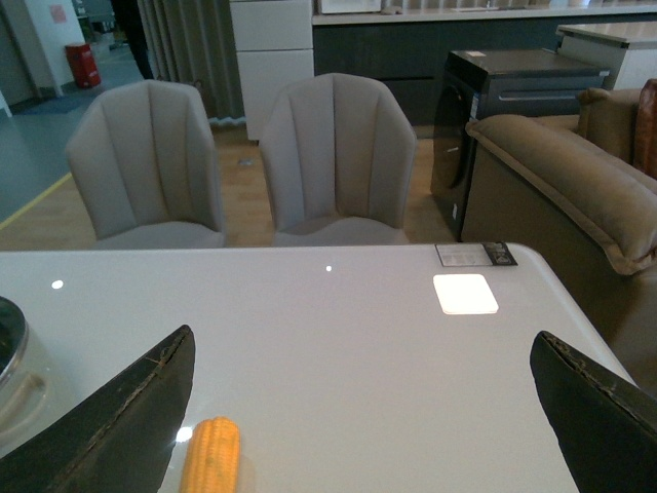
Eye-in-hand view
Per the wrist feed, pointing the jaws at the cob needs a move down.
To be level with the cob, the gripper must still advance 15.8 cm.
Measured sideways from the fingers, the position of the cob is 11.9 cm left.
